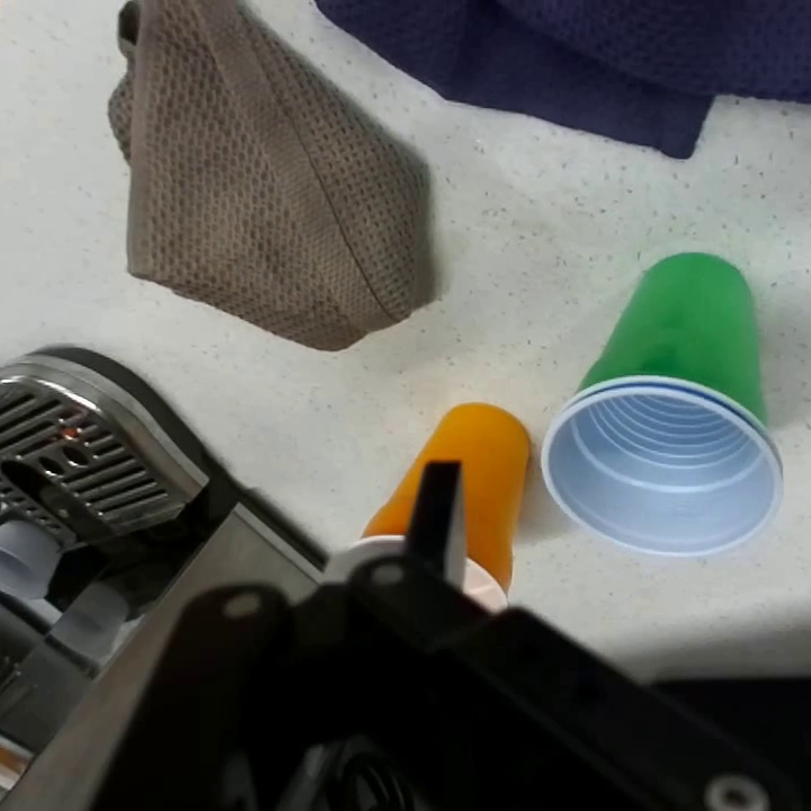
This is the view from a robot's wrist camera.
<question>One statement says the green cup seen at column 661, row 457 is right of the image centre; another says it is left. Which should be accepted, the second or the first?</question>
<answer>the first</answer>
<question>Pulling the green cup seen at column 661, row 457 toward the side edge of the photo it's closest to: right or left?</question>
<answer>right</answer>
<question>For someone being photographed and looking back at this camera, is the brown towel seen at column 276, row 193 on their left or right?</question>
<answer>right</answer>
